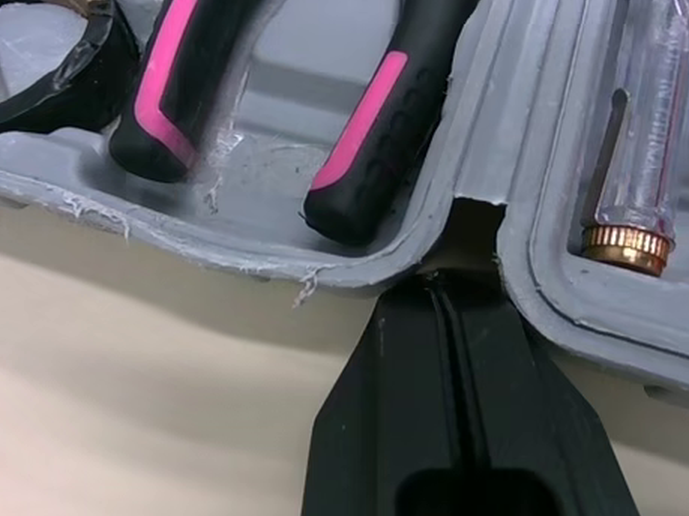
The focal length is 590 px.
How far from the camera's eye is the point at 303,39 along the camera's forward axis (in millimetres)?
113

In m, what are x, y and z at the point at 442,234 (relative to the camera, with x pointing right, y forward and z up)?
(0.015, 0.088, 0.004)

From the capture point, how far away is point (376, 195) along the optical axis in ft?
0.310

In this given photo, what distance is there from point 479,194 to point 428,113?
0.064 feet

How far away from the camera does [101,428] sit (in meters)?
0.108

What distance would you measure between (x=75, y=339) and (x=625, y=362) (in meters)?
0.095

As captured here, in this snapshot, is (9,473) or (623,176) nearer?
(623,176)

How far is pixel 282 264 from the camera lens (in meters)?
0.086

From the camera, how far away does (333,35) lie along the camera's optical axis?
0.368ft

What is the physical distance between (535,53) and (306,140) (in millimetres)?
42

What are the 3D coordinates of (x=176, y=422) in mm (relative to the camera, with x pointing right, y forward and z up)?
(-29, 106, -28)

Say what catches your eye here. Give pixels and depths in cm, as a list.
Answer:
- pliers (386, 104): 9.6 cm
- tape roll (96, 57): 11.0 cm

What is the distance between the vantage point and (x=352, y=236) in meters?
0.095

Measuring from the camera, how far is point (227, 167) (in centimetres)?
10.9

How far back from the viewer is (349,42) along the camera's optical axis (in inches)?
4.37

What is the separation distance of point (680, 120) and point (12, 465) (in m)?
0.129

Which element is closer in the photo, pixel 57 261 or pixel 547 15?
pixel 547 15

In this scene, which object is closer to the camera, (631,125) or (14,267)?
(631,125)
